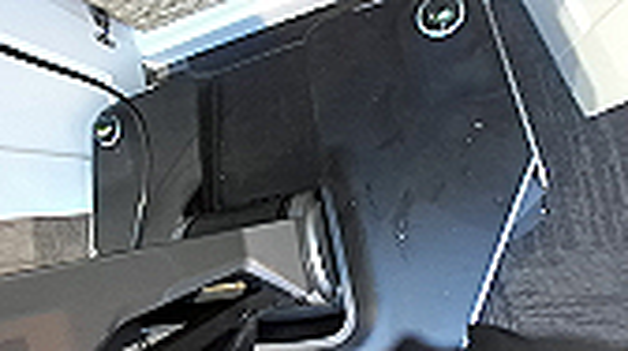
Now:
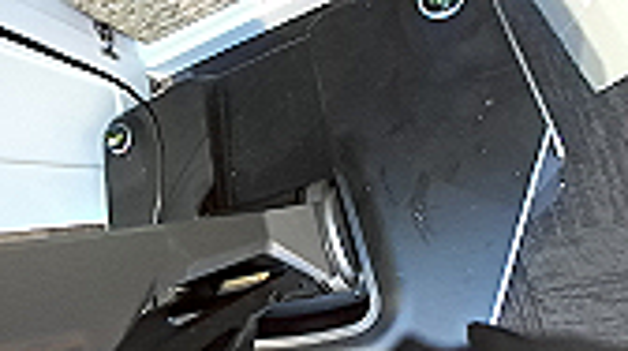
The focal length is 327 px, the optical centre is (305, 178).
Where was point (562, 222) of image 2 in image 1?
[543, 244]
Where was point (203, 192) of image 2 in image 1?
[189, 193]
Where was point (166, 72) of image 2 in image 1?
[163, 61]
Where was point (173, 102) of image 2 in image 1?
[163, 99]
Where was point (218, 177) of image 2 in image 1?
[206, 178]
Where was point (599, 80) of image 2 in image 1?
[591, 106]
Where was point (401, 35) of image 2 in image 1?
[398, 50]
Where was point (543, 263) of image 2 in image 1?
[521, 281]
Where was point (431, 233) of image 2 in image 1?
[412, 252]
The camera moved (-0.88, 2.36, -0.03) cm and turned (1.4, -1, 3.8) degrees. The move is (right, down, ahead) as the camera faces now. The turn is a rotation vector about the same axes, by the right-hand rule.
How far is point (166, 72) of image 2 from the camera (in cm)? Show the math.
In image 1: (163, 61)
Lens distortion: small
With the camera's turn undone = (163, 61) rotated by (-1.4, 1, -3.8) degrees = (164, 80)
Shift in y = 80 - 72 = 8 px, too small to triangulate
Depth by eye ≈ 86.4 cm
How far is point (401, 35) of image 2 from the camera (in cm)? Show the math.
In image 1: (398, 50)
Lens distortion: small
With the camera's turn undone = (398, 50) rotated by (-1.4, 1, -3.8) degrees = (395, 53)
Shift in y = 53 - 35 = 18 px
Pixels from centre = 53 - 178 = -125 px
Depth = (focal length * move down - pixels from centre * move ahead) / shift = (327 * 2.36 - (-125) * (-0.03)) / 18 = (771.72 - 3.75) / 18 = 767.97 / 18 = 42.7 cm
